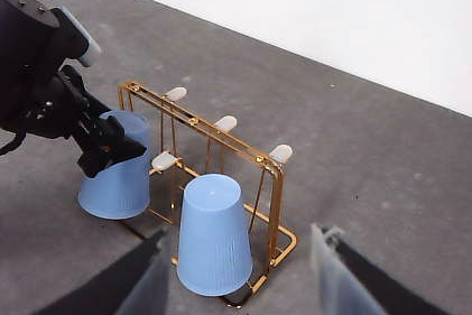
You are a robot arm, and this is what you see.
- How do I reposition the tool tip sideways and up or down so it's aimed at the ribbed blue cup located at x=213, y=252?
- Needs 1.4 inches to the left and 8.0 inches down to point at the ribbed blue cup located at x=213, y=252.
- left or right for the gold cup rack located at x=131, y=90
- Left for the gold cup rack.
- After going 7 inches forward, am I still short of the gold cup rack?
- Yes
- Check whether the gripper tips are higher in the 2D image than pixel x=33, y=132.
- No.
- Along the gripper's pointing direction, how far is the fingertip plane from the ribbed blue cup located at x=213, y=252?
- Around 11.9 inches to go.
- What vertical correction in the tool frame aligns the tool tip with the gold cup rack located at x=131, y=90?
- The gripper's vertical error to the gold cup rack located at x=131, y=90, expressed in its own frame, is 2.7 inches down.
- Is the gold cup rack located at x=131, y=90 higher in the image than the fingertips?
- Yes.
